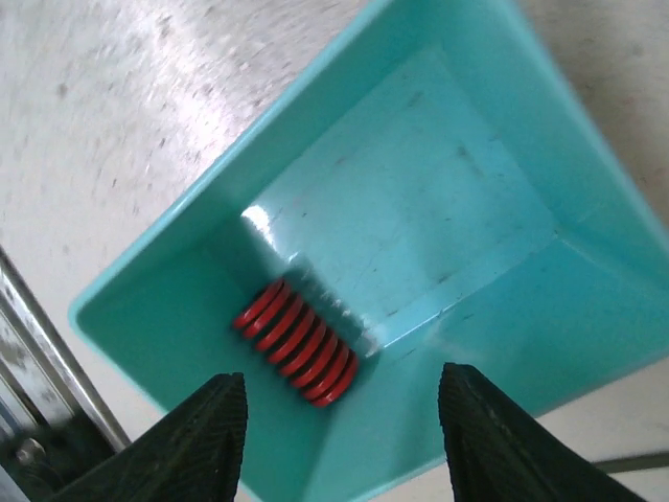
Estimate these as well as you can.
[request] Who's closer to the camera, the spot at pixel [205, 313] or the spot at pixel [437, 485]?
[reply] The spot at pixel [205, 313].
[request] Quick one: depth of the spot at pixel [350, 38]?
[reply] Roughly 84 millimeters.
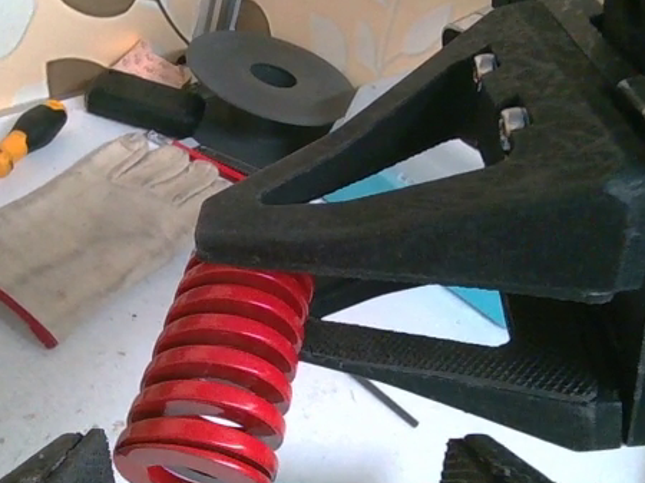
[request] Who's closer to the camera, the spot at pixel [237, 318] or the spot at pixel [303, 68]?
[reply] The spot at pixel [237, 318].
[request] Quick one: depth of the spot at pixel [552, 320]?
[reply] Roughly 107 millimeters.
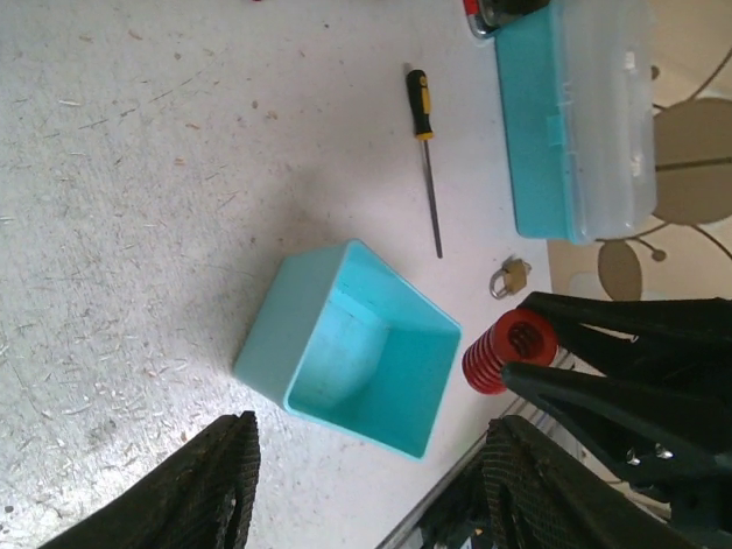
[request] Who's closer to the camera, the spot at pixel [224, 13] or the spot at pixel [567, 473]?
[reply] The spot at pixel [567, 473].
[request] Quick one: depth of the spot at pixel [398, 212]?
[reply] Roughly 410 millimeters.
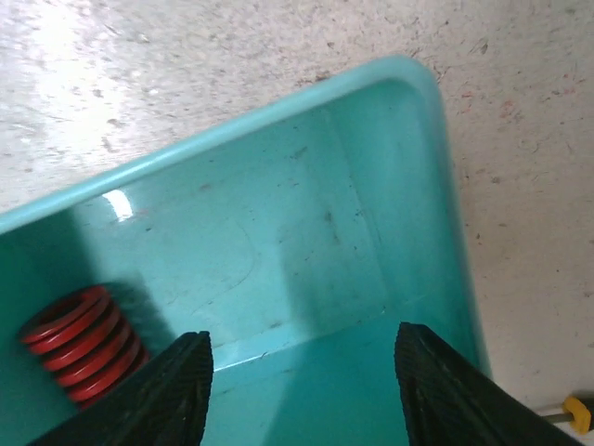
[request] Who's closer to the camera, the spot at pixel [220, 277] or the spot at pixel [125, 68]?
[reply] The spot at pixel [125, 68].
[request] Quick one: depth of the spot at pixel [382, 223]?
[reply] Roughly 142 millimeters.
